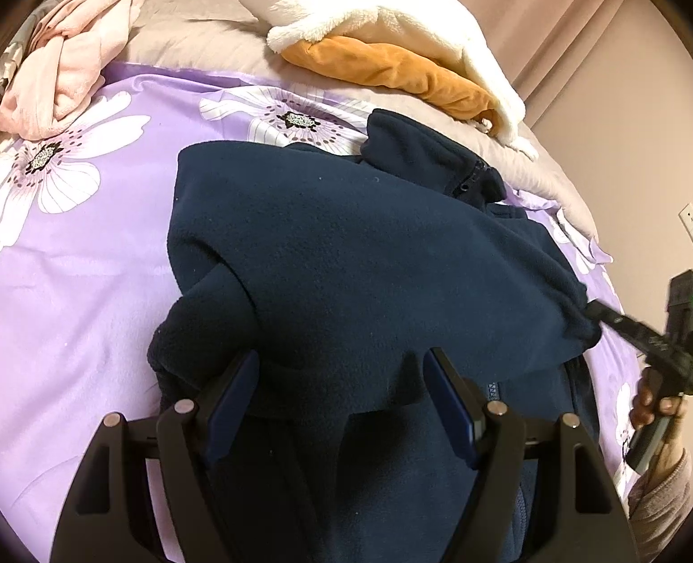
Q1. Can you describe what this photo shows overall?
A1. A dark navy garment lies loosely folded on a bed with a purple floral sheet, with black gripper jaws in front of it. Beige bedding, a fluffy white and orange item and some pink fabric are at the back. On the right, a hand holds another black gripper-like device near the edge of the garment.

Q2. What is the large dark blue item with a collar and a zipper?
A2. A navy fleece jacket

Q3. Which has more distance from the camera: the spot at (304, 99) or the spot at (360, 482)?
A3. spot at (304, 99)

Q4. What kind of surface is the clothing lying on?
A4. It is lying on a bed covered with a light purple sheet printed with white flowers.

